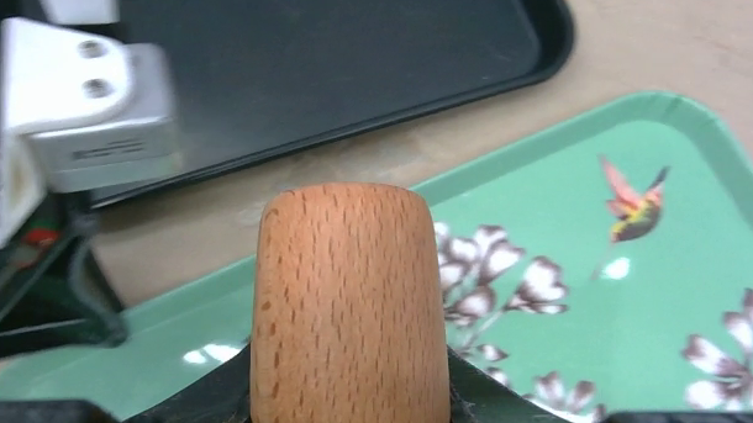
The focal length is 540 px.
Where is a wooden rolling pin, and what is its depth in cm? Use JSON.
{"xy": [351, 400], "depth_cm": 8.2}
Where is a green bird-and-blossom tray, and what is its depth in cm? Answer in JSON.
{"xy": [644, 297], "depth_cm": 29.4}
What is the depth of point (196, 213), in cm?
31.4
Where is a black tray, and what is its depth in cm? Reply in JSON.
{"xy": [332, 33], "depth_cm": 34.3}
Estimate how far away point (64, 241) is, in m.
0.18
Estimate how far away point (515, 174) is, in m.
0.31
